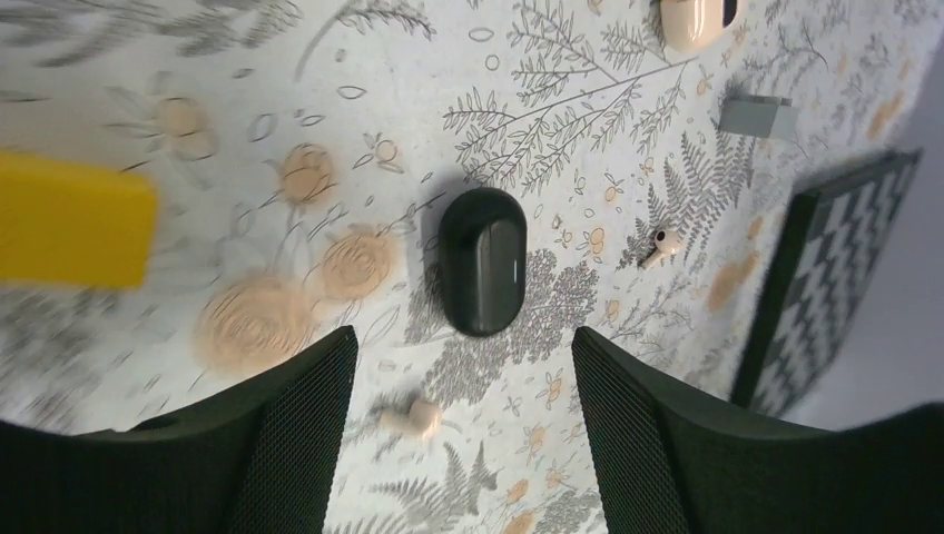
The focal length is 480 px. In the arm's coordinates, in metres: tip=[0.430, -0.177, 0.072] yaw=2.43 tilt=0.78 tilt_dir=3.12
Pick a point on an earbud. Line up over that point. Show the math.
Earbud: at (418, 427)
Spot straight below the gripper: (384, 275)
Gap right in the image ≈ 0.007 m
Gap up in the image ≈ -0.075 m
Image right, in the arm's axes = (cos(yaw), sin(yaw)) = (cos(2.43), sin(2.43)) = (-0.757, 0.653)
Image up, in the arm's axes = (-sin(yaw), cos(yaw)) = (-0.653, -0.757)
Move = gap right · image right + gap up · image up = 0.007 · (-0.757, 0.653) + (-0.075) · (-0.653, -0.757) = (0.044, 0.061) m
Goal = tip + move = (0.430, -0.177) + (0.044, 0.061) = (0.474, -0.116) m
Length of the move = √(0.044² + 0.061²) = 0.075 m
Already lined up (within 0.02 m)? 0.075 ≥ 0.02, so no
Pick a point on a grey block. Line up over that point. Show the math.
Grey block: at (761, 117)
Spot straight below the gripper: (384, 275)
Gap right in the image ≈ 0.238 m
Gap up in the image ≈ 0.050 m
Image right, in the arm's axes = (cos(yaw), sin(yaw)) = (cos(2.43), sin(2.43)) = (-0.757, 0.653)
Image up, in the arm's axes = (-sin(yaw), cos(yaw)) = (-0.653, -0.757)
Move = gap right · image right + gap up · image up = 0.238 · (-0.757, 0.653) + 0.050 · (-0.653, -0.757) = (-0.213, 0.118) m
Goal = tip + move = (0.430, -0.177) + (-0.213, 0.118) = (0.217, -0.059) m
Length of the move = √((-0.213)² + 0.118²) = 0.244 m
Already lined up (within 0.02 m)? 0.244 ≥ 0.02, so no
